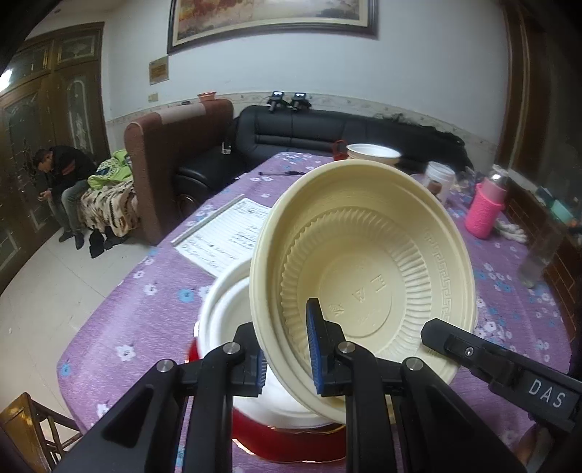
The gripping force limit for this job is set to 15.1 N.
Quick one: depth of the white bowl @ (226, 313)?

15.2 centimeters

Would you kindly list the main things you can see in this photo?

I can see bowls, a patterned purple tablecloth, a sheet of paper, a pink container, a black couch, a framed picture, a seated person, and black gripper parts.

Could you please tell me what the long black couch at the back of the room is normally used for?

It is normally used for people to sit on.

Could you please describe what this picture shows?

A black gripper is close to a cream bowl tilted on its side above a white bowl on a table with a purple patterned cloth, with a black couch and a seated person in the background.

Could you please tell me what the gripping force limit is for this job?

The gripping force limit is 15.1 N.

For this image, determine the depth of the spot at (359, 328).

13.2 centimeters

What's the range from the camera to the spot at (176, 333)?

21.8 centimeters

